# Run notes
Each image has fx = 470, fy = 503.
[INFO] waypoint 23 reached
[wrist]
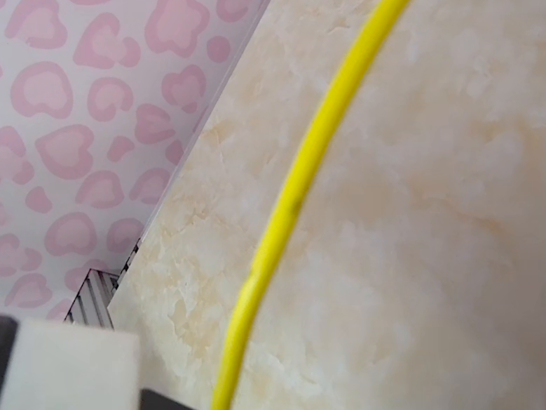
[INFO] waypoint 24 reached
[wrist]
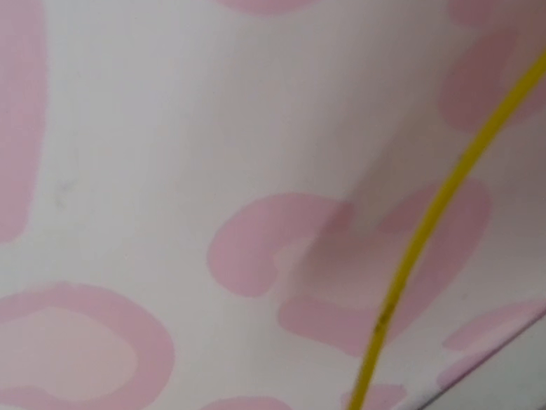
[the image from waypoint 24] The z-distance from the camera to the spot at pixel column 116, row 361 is 13 cm.
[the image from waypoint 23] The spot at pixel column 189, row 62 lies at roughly 62 cm from the camera.
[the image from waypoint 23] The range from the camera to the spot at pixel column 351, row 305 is 35 cm.
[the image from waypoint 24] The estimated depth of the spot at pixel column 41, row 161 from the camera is 8 cm.
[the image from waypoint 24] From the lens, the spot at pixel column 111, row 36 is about 7 cm away.
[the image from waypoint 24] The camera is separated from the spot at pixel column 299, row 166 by 10 cm.
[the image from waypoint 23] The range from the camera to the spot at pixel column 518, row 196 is 30 cm.
